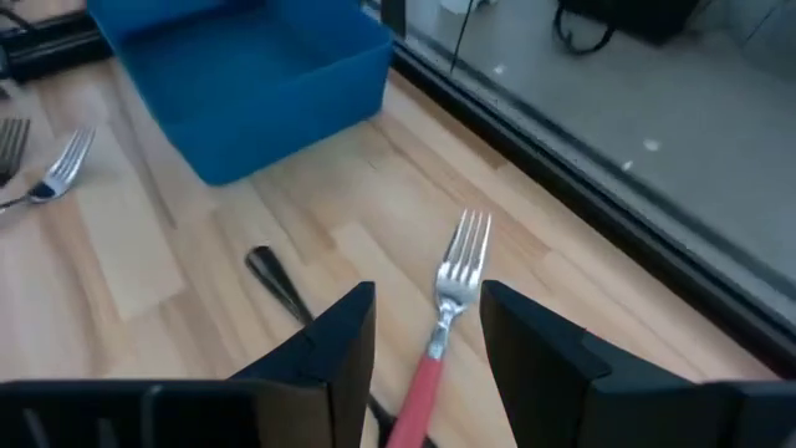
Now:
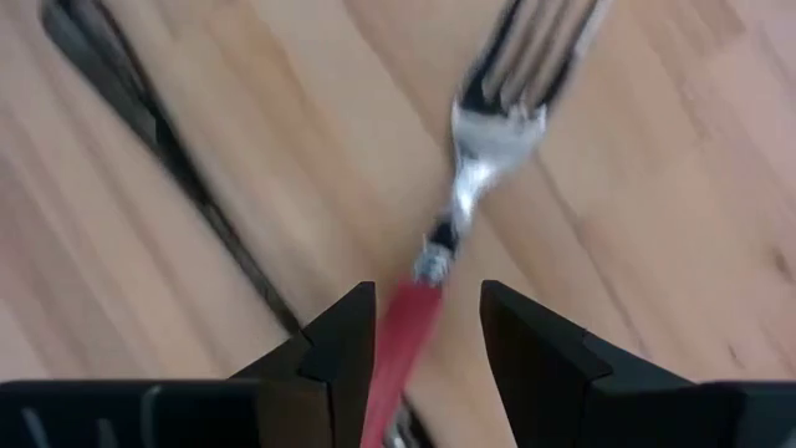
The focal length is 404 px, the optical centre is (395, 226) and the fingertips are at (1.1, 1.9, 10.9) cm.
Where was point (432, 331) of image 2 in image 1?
[440, 388]
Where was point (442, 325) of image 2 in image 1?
[445, 387]
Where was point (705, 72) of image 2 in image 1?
[541, 265]
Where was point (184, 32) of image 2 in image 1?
[310, 263]
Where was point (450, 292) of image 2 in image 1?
[445, 368]
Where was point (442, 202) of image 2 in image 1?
[434, 325]
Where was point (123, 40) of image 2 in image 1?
[281, 268]
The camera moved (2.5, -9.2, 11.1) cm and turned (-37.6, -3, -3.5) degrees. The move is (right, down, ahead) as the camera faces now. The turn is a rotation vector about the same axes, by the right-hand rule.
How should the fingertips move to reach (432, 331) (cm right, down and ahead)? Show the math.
In image 1: (440, 388)
Lens distortion: small
Without the rotation = (440, 388) rotated by (37.6, 3, 3.5) degrees = (459, 115)
Shift in y = 115 - 331 = -216 px
Pixels from centre = 115 - 226 = -111 px
Depth = (focal length · move down - pixels from centre · move ahead) / shift = (404 · (-9.2) - (-111) · 11.1) / (-216) = (-3716.8 - (-1232.1)) / (-216) = -2484.7 / (-216) = 11.5 cm
Right of the camera = (x - centre x) · depth / focal length = (432 - 395) · 11.5 / 404 = 1.1 cm
Down from the camera = (y - centre y) · depth / focal length = (331 - 226) · 11.5 / 404 = 3.0 cm
Offset = (right, down, depth) - fingertips = (1.1, 3.0, 11.5) - (1.1, 1.9, 10.9) = (0.0, 1.1, 0.6) cm
If I closed now, would that point be between the fingertips? maybe
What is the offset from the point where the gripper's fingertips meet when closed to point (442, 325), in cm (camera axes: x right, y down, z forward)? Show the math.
In image 1: (445, 387)
Lens distortion: small
Without the rotation = (445, 387) rotated by (37.6, 3, 3.5) degrees = (464, 115)
Shift in y = 115 - 325 = -210 px
Pixels from centre = 115 - 226 = -111 px
Depth = (focal length · move down - pixels from centre · move ahead) / shift = (404 · (-9.2) - (-111) · 11.1) / (-210) = (-3716.8 - (-1232.1)) / (-210) = -2484.7 / (-210) = 11.8 cm
Right of the camera = (x - centre x) · depth / focal length = (442 - 395) · 11.8 / 404 = 1.4 cm
Down from the camera = (y - centre y) · depth / focal length = (325 - 226) · 11.8 / 404 = 2.9 cm
Offset = (right, down, depth) - fingertips = (1.4, 2.9, 11.8) - (1.1, 1.9, 10.9) = (0.3, 1.0, 0.9) cm
If I closed now, would that point be between the fingertips? maybe
